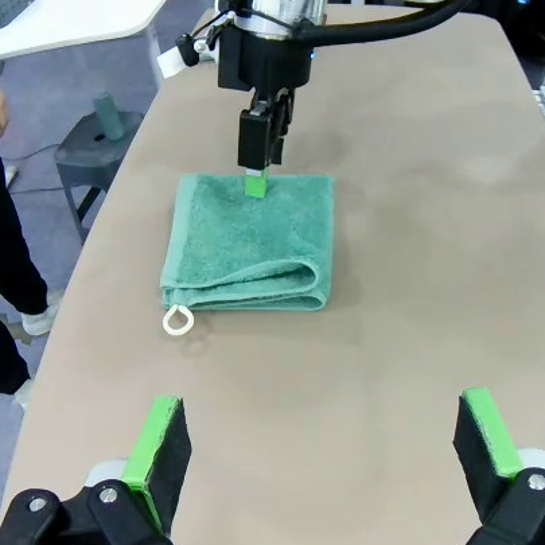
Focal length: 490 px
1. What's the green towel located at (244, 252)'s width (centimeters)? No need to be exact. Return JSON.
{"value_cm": 17}
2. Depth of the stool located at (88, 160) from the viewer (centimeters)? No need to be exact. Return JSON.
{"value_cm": 131}
